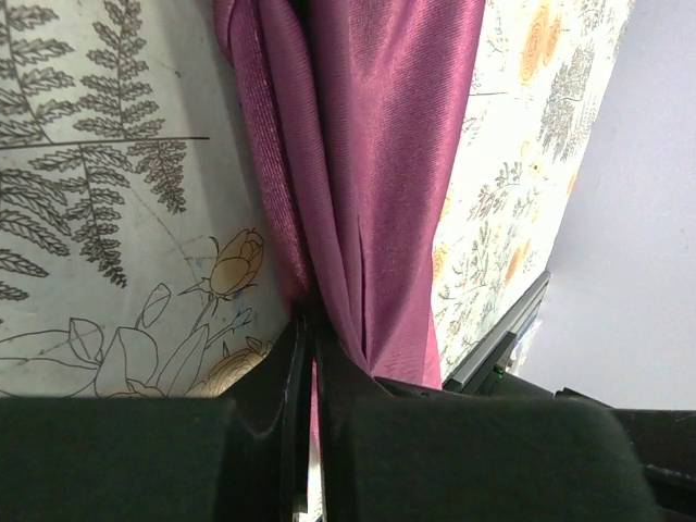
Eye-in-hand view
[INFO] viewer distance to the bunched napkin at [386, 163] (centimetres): 14.3
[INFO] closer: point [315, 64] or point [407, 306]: point [315, 64]
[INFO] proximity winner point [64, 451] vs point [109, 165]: point [64, 451]
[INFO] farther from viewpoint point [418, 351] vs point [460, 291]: point [460, 291]
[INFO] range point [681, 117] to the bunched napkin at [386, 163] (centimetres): 62.1
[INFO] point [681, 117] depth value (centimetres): 59.9
